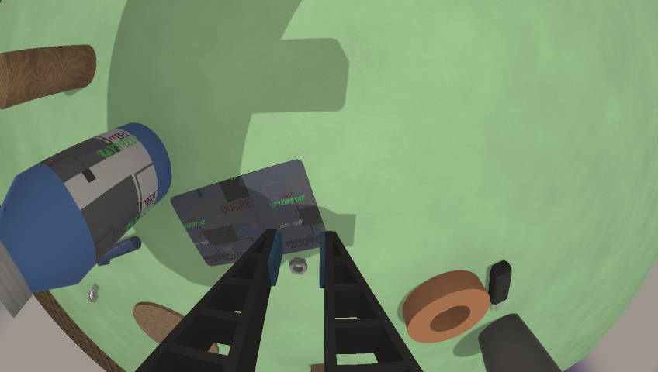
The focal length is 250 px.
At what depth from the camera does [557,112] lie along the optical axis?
10.7 centimetres

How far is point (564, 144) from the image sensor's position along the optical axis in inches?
4.54

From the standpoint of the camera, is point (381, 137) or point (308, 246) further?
point (308, 246)

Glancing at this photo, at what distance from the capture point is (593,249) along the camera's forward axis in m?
0.159

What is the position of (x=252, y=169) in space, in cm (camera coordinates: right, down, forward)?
(-3.9, -0.8, 12.5)

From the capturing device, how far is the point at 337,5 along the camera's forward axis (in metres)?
0.092

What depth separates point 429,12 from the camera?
9.2 centimetres

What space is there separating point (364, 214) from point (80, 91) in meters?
0.202

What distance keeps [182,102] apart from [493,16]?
16.5 cm

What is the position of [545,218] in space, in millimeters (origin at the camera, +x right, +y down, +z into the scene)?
(161, 24, 139)

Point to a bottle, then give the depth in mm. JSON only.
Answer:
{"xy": [77, 209], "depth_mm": 59}

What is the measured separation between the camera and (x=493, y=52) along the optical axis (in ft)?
0.319

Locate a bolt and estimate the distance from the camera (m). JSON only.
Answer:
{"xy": [120, 249], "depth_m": 0.137}

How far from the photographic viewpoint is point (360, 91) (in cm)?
10.9

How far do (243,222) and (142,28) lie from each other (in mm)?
125

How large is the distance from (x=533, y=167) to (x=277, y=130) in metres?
0.153

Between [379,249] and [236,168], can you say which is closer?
[236,168]

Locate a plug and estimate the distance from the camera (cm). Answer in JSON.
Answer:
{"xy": [499, 284], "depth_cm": 14.6}

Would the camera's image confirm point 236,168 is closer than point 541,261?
Yes

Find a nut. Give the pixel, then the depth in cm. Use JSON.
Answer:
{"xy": [298, 269], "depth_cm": 14.9}

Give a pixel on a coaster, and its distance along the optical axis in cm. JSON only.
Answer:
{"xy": [159, 321], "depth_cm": 18.6}

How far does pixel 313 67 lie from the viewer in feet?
0.342

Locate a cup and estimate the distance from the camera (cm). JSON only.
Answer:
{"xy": [514, 348], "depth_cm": 15.0}
